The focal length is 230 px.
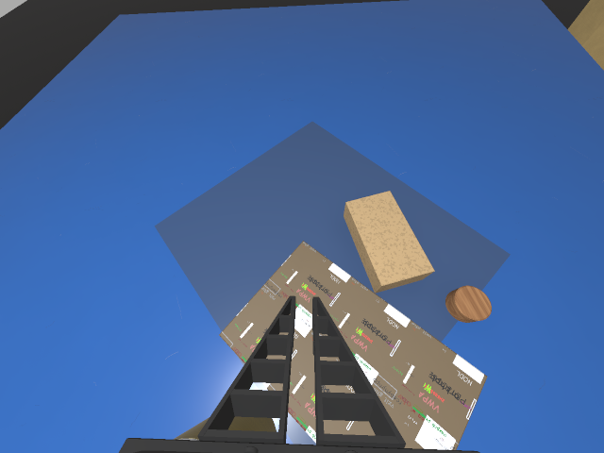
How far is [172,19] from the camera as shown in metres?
0.683

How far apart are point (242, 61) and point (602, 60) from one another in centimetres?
215.6

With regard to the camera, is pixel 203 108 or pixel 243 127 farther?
pixel 203 108

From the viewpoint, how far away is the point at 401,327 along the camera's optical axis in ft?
0.570

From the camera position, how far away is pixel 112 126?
1.508ft

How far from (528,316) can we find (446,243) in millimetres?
107

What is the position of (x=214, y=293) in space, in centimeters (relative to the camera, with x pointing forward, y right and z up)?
(28.5, -10.8, -8.3)

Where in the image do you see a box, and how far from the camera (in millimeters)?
(380, 344), 169 millimeters

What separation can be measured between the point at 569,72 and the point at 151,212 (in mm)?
792

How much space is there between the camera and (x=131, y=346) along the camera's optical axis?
0.264 m

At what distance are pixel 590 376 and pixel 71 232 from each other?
0.651m

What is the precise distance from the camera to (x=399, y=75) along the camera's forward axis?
47.2 cm

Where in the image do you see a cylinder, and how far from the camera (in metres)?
(468,304), 0.237 metres

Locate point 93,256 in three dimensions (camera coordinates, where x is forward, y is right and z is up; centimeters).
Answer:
(32.4, -29.3, -4.2)

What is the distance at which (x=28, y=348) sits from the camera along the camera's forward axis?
0.891 ft

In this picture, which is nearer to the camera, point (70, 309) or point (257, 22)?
point (70, 309)

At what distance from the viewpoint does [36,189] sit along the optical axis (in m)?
0.394

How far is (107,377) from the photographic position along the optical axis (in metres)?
0.252

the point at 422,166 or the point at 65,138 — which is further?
the point at 65,138
